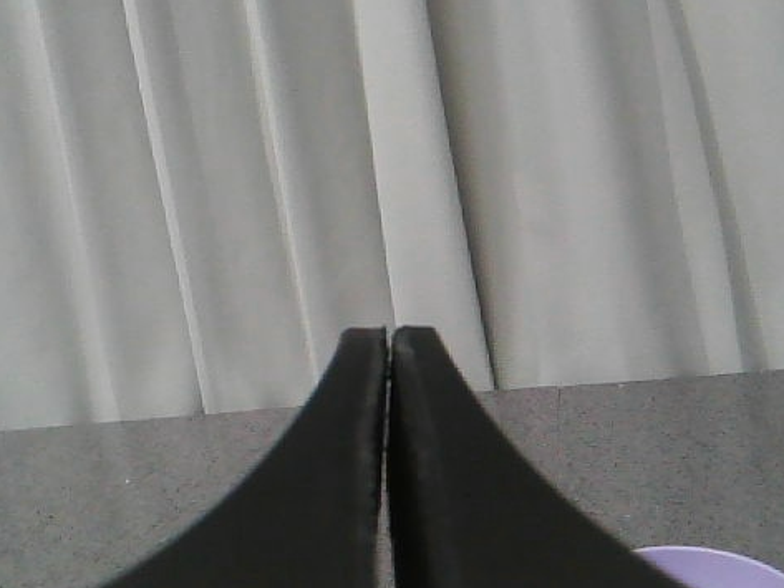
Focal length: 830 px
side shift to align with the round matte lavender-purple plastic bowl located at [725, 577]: right: 175 mm
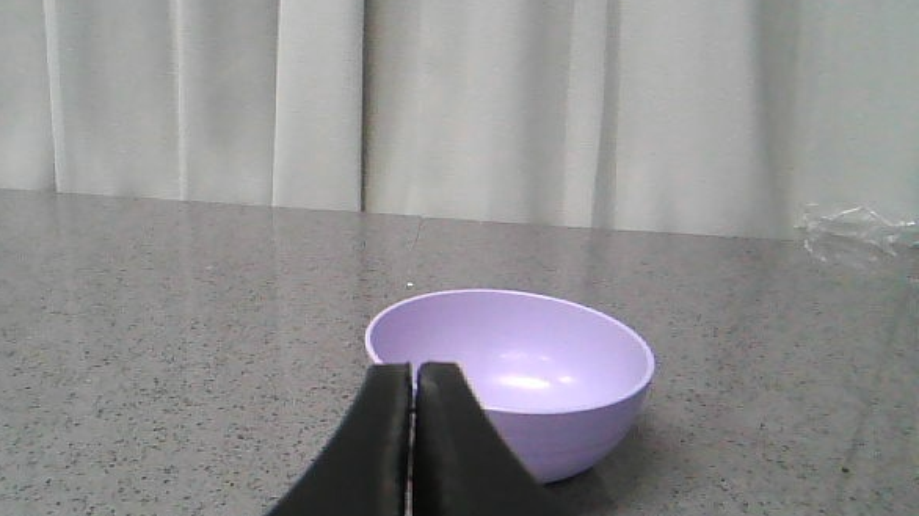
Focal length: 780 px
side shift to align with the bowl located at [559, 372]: right: 76 mm
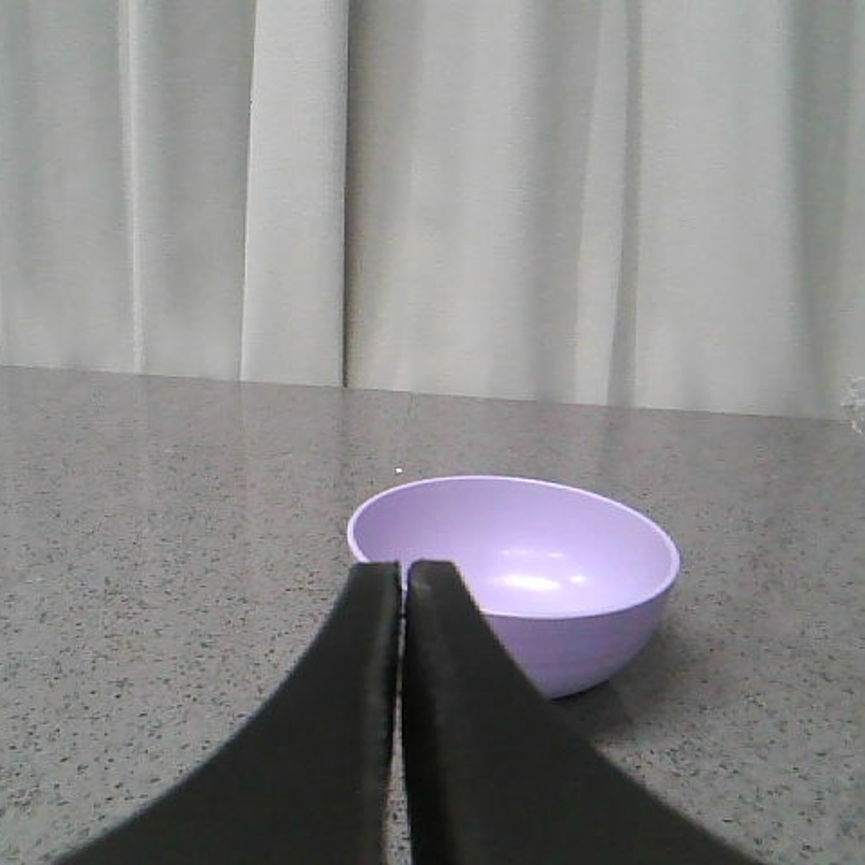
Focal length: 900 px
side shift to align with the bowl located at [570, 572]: right: 76 mm
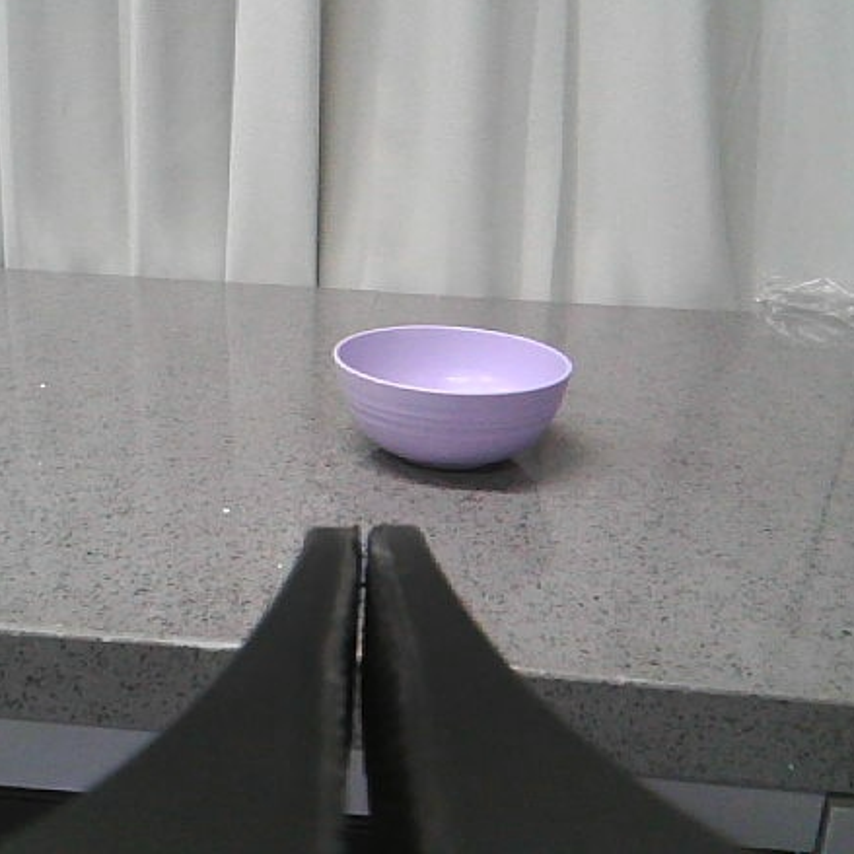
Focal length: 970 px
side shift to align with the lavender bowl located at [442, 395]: right: 41 mm
